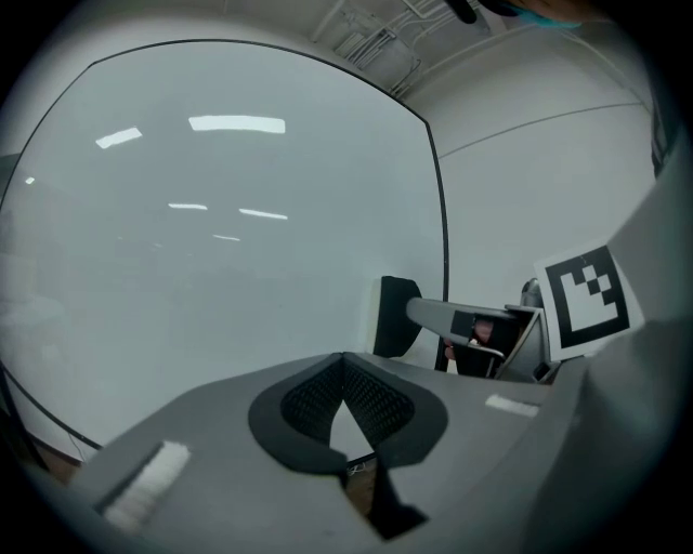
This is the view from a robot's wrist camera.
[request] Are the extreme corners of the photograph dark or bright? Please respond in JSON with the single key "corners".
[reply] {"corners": "dark"}
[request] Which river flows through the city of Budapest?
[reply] The Danube
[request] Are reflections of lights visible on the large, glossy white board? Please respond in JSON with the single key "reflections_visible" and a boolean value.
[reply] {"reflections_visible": true}
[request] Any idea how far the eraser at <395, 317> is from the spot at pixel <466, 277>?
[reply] 81.3 cm
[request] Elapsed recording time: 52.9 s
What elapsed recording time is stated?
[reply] 52.9 s
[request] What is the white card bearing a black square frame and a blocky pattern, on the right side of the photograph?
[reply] A fiducial marker
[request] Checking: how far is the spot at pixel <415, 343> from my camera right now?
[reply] 26.5 cm
